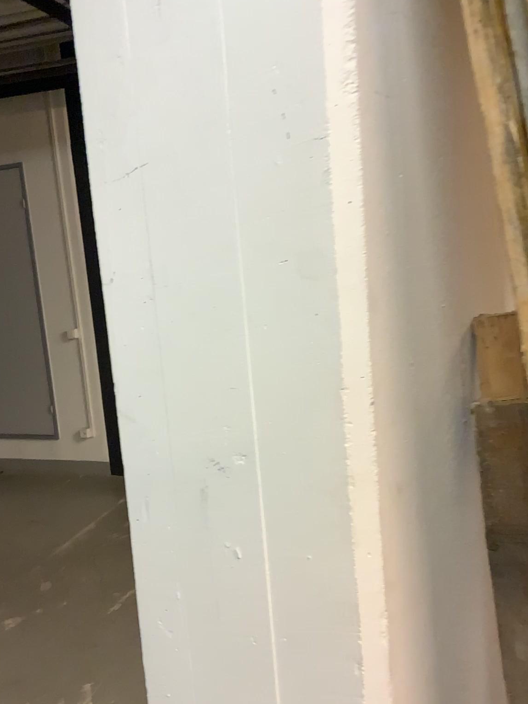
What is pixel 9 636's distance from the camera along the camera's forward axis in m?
3.21

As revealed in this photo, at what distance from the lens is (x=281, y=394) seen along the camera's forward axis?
0.81 m

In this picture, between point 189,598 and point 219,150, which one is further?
point 189,598

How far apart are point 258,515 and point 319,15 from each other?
1.75 feet

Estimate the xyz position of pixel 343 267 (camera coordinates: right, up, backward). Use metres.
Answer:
(0.08, 0.08, -0.74)

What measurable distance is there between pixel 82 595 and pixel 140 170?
3.13 m

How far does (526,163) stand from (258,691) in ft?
2.22

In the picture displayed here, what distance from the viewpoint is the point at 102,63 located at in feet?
2.97

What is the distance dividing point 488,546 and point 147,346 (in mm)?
504

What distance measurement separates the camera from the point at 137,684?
2.74 meters

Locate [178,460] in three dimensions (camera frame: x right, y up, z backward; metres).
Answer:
(-0.11, -0.14, -0.92)

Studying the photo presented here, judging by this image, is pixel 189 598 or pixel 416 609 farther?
pixel 189 598

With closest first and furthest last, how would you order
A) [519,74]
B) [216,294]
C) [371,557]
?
1. [519,74]
2. [371,557]
3. [216,294]

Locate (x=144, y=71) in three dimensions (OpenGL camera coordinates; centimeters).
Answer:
(-14, 33, -86)

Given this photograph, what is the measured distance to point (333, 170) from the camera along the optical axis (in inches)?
28.6

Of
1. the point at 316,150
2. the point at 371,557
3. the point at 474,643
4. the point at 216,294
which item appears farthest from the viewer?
the point at 474,643

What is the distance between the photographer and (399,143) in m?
0.80

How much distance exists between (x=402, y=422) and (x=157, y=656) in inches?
19.6

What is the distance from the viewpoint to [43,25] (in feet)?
12.5

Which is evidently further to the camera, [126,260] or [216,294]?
[126,260]

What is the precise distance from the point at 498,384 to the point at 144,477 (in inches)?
18.5

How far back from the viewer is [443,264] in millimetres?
885

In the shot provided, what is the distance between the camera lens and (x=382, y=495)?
78cm
